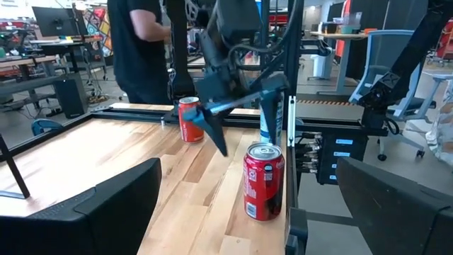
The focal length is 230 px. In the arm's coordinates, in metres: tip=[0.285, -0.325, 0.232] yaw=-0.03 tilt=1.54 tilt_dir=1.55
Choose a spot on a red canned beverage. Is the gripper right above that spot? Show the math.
Red canned beverage: pixel (263, 180)
Going straight down, the gripper lands: below the picture
Error right in the picture ~ 0.045 m
Error up in the picture ~ 0.206 m
Picture right, in the arm's axes = (cos(yaw), sin(yaw)) = (cos(-0.03), sin(-0.03)) = (1.000, -0.030)
Picture up, in the arm's axes = (-sin(yaw), cos(yaw)) = (0.030, 1.000)
Move = error right * picture right + error up * picture up = 0.045 * (1.000, -0.030) + 0.206 * (0.030, 1.000) = (0.051, 0.205) m
Goal = tip + move = (0.285, -0.325) + (0.051, 0.205) = (0.336, -0.120) m
Distance to move = sqrt(0.051**2 + 0.205**2) = 0.211 m
Lined up (within 0.02 m)? 0.211 >= 0.02, so no
